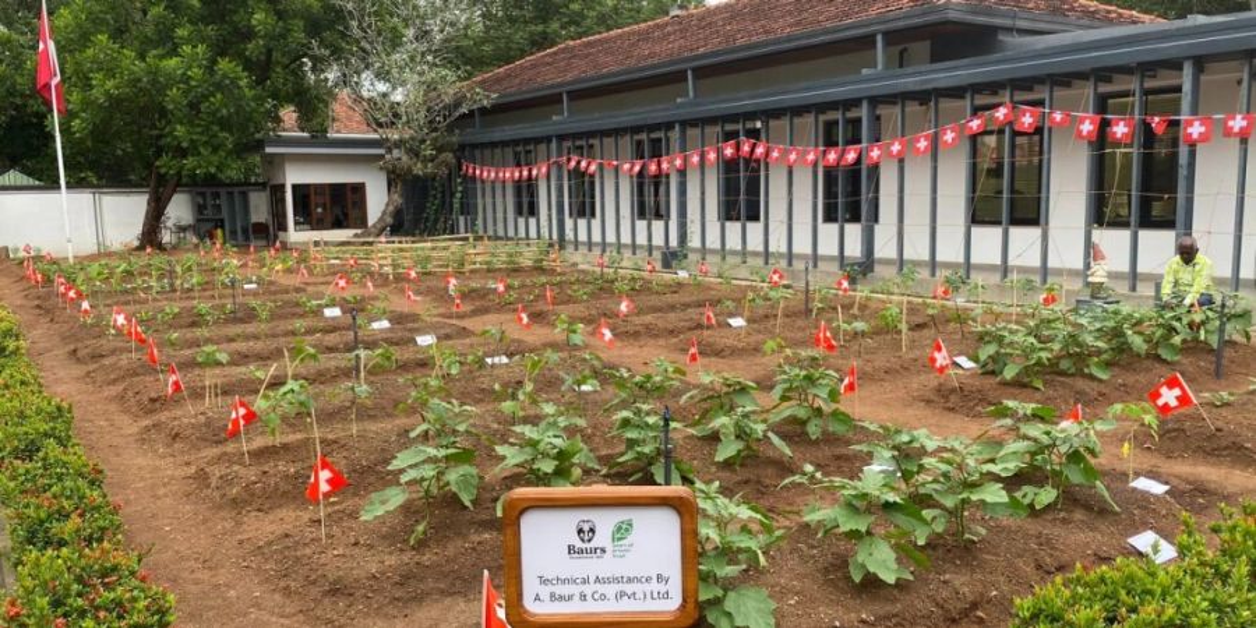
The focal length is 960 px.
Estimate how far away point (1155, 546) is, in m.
4.43
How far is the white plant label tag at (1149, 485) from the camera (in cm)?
527.0
